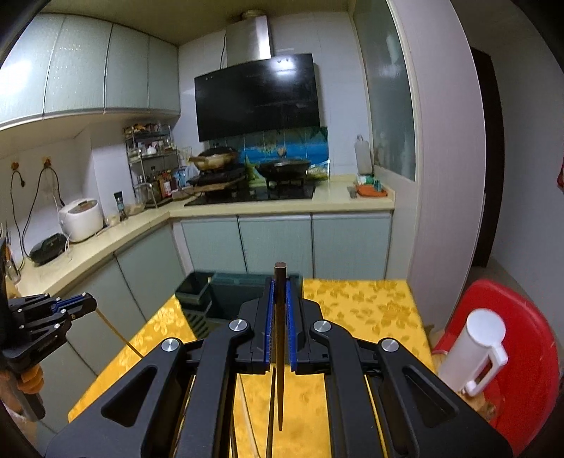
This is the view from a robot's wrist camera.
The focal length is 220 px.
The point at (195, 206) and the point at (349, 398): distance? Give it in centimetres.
123 centimetres

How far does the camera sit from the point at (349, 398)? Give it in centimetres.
4 centimetres

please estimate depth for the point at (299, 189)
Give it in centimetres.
124 centimetres

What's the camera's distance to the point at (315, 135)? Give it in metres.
1.35 metres

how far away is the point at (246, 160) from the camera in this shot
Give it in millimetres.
1509 millimetres

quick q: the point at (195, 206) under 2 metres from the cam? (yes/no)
yes

